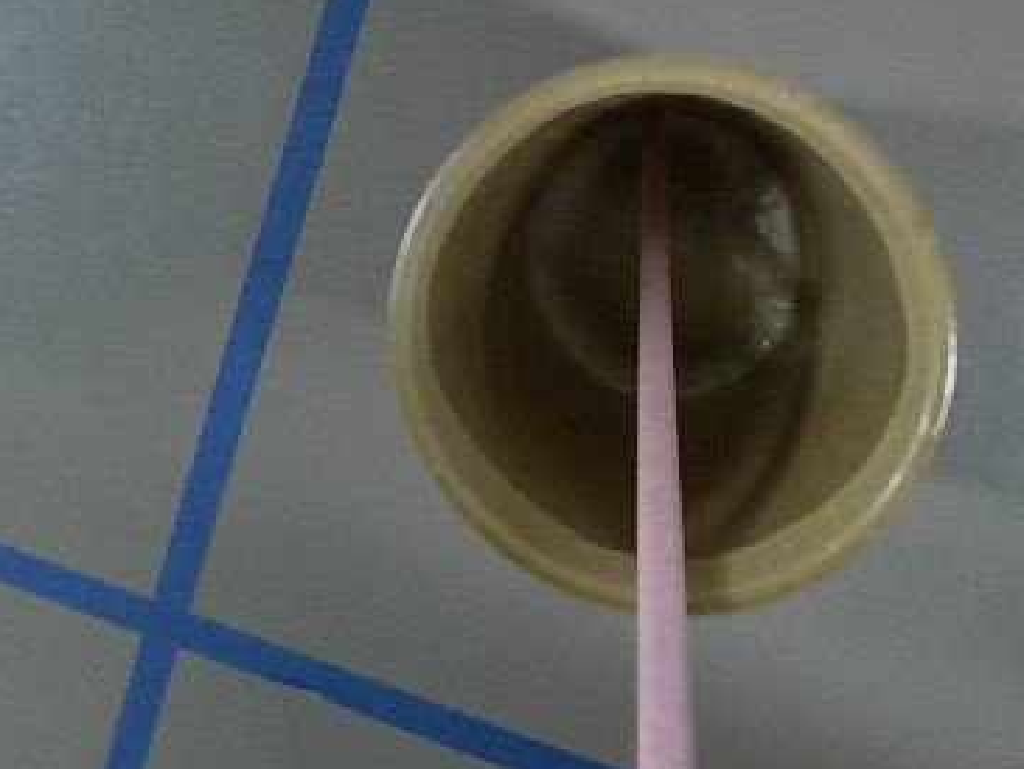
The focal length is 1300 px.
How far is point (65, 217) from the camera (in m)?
0.331
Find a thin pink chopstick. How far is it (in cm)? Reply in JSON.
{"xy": [655, 512], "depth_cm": 19.6}
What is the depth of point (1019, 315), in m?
0.307
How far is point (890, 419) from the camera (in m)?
0.189
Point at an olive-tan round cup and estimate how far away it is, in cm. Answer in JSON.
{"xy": [464, 383], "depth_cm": 21.0}
